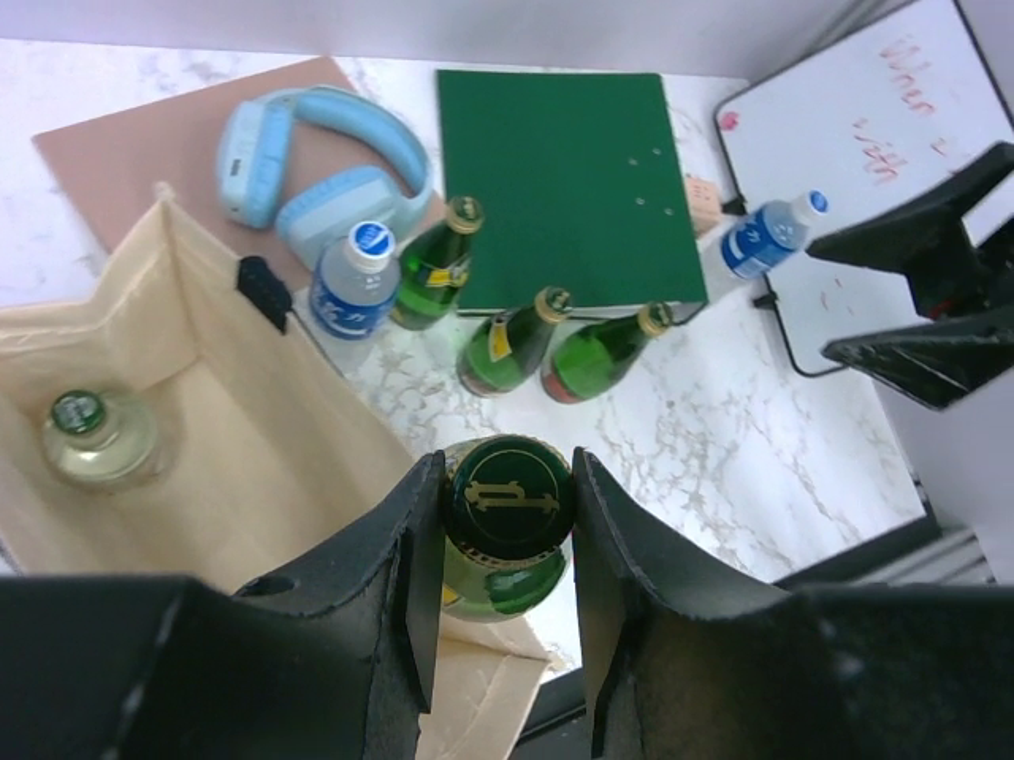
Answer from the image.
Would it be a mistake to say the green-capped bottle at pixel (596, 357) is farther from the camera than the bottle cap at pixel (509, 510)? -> No
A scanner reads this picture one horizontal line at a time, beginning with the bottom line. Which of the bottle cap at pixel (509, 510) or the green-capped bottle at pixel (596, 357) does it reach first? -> The bottle cap
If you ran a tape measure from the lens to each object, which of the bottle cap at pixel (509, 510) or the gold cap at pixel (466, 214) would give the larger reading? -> The gold cap
